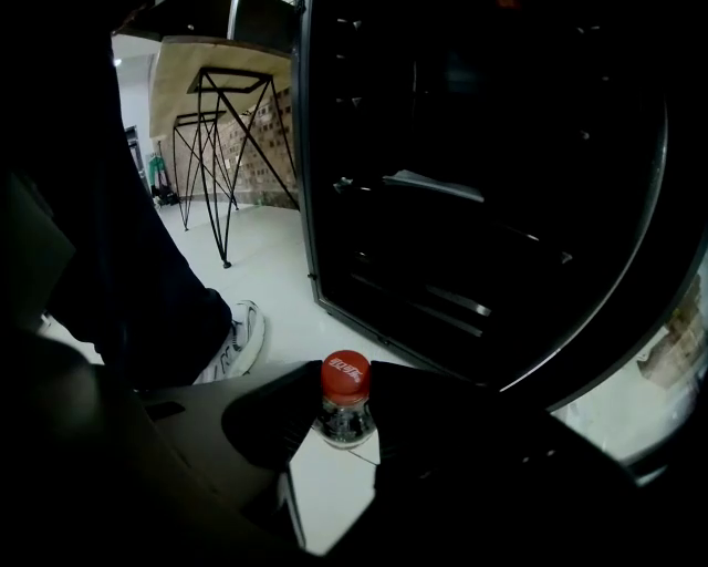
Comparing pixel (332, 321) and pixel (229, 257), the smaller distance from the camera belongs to pixel (332, 321).
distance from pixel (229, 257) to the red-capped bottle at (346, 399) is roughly 30 in
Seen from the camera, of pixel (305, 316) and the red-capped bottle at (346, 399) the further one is pixel (305, 316).
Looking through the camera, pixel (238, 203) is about 59 in away.
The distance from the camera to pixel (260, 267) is 21 in.
